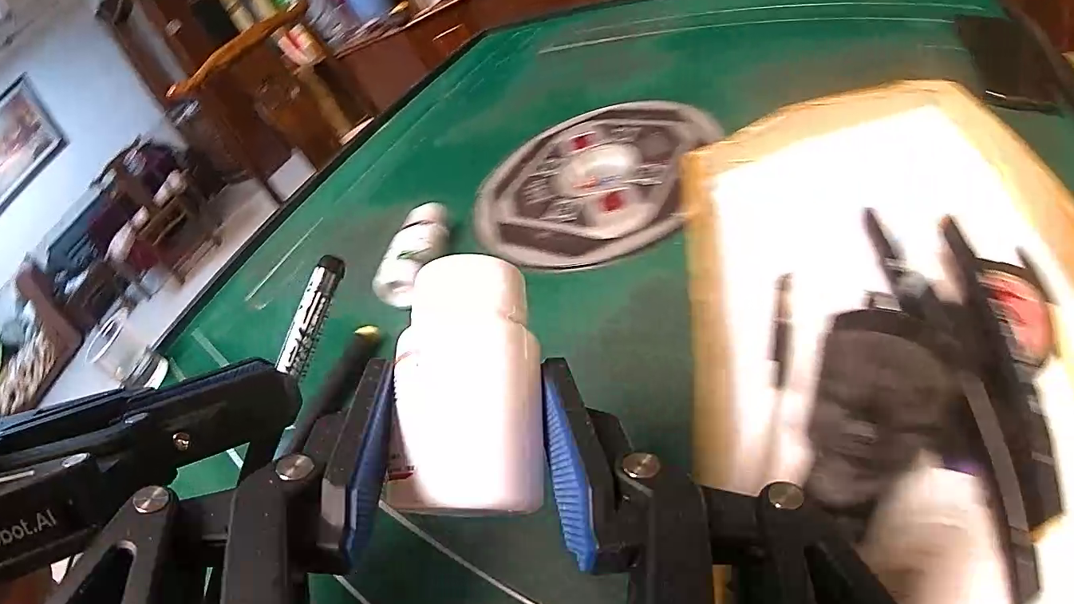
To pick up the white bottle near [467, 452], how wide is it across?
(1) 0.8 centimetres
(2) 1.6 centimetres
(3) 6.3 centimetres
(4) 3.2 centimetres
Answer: 4
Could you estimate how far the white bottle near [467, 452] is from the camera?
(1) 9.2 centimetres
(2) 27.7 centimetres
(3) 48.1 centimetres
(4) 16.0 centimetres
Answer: 1
